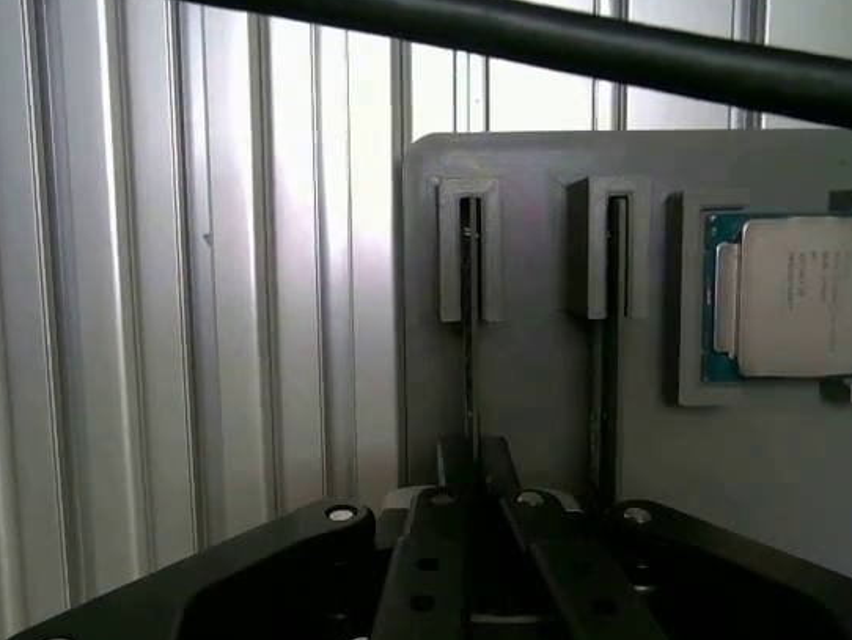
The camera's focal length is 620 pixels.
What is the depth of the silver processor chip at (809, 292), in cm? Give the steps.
Actual size ≈ 4.2 cm
Endpoints: (809, 217), (809, 376)
Size in pixels = 376 − 217 = 159 px
Depth = focal length × actual size / size in pixels = 620 × 4.2 / 159 = 16.4 cm
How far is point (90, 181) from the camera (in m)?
0.178
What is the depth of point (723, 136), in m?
0.171
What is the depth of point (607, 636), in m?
0.073
